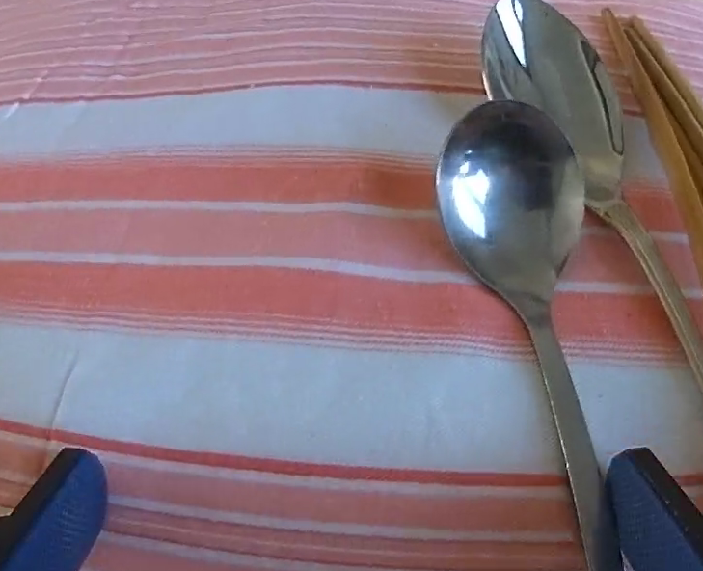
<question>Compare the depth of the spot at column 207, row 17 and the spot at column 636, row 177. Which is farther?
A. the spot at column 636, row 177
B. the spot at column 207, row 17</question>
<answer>B. the spot at column 207, row 17</answer>
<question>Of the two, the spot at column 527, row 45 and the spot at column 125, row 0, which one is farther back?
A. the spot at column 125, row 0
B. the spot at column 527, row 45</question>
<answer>A. the spot at column 125, row 0</answer>
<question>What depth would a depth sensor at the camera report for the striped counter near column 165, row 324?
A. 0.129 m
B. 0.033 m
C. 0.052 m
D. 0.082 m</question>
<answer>A. 0.129 m</answer>
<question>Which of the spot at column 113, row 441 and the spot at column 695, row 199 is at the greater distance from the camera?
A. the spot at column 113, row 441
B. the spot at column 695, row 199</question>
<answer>B. the spot at column 695, row 199</answer>
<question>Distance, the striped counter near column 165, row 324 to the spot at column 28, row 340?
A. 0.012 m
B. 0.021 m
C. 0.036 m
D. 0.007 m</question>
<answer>C. 0.036 m</answer>
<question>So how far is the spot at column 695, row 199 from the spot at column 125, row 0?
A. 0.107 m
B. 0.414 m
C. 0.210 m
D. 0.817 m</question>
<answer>C. 0.210 m</answer>
